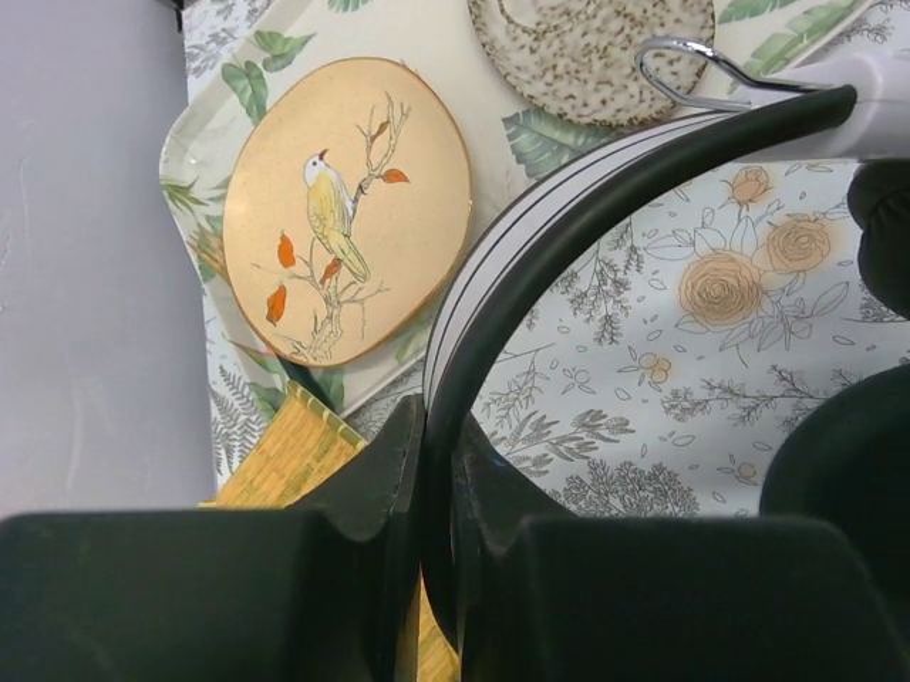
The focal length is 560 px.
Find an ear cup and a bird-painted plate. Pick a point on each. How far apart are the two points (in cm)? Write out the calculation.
Ear cup: at (879, 188), depth ≈ 14.4 cm
Bird-painted plate: at (349, 199), depth ≈ 38.1 cm
Gap in the image plane ≈ 18.8 cm
Depth gap = 38.1 − 14.4 = 23.7 cm
Total distance = √(gap in the image plane² + depth gap²) = √(18.8² + 23.7²) = 30.3 cm
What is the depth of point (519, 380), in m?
0.334
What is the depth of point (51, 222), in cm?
40.6
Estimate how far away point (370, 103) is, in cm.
37.1
